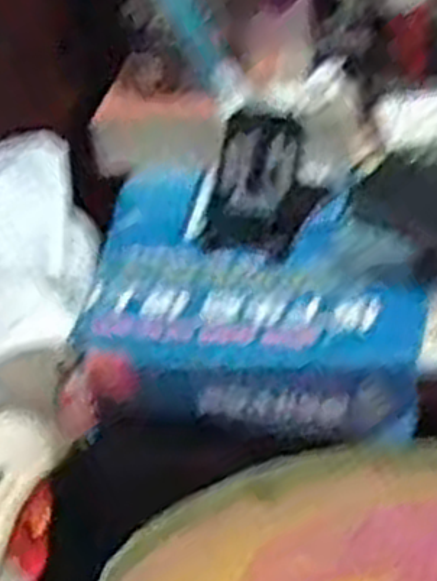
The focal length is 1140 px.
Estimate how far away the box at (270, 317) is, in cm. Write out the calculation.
Endpoints: (75, 324), (425, 324)
Physical size ≈ 23.8 cm
Apparent size = 425 - 75 = 350 px
Distance = focal length × physical size / apparent size = 1140 × 23.8 / 350 = 77.5 cm
